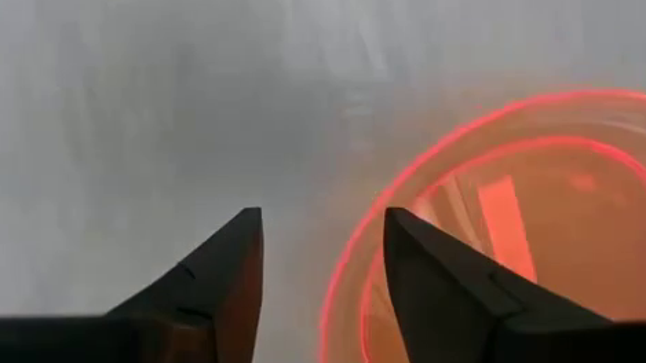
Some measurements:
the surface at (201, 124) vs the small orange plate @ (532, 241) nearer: surface at (201, 124)
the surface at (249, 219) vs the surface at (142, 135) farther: surface at (142, 135)
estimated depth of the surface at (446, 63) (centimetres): 13.8
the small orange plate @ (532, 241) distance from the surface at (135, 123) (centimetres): 13.6
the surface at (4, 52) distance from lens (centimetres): 11.2
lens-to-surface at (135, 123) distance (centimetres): 12.4
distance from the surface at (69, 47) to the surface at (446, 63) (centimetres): 10.9
